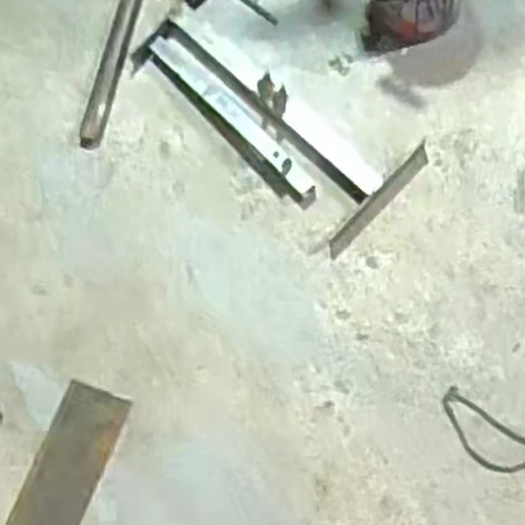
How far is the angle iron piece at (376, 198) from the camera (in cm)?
144.5
